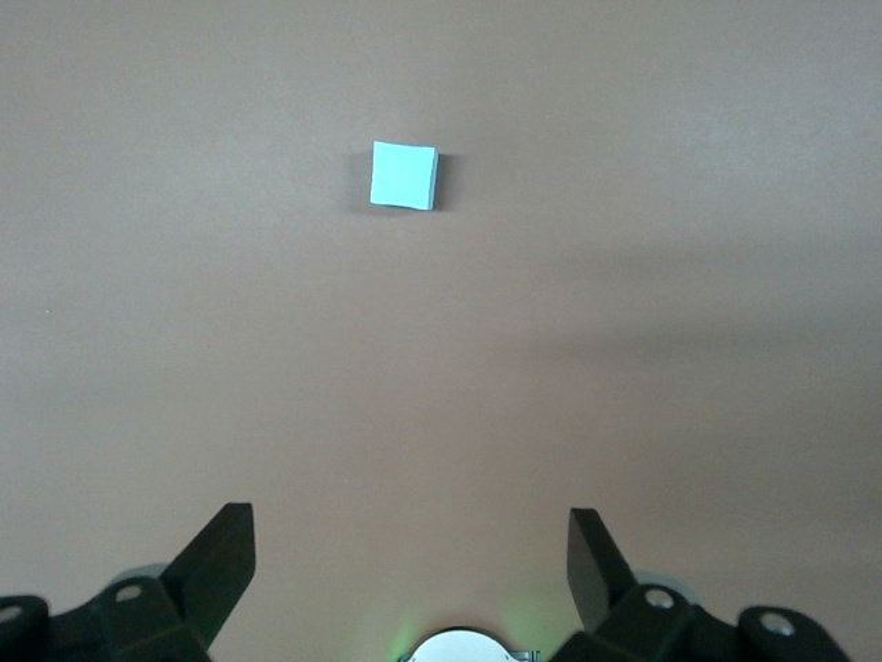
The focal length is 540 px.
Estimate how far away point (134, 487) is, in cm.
67.7
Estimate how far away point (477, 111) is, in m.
0.56
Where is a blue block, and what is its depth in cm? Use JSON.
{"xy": [403, 174], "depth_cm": 53.6}
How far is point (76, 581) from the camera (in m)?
0.71
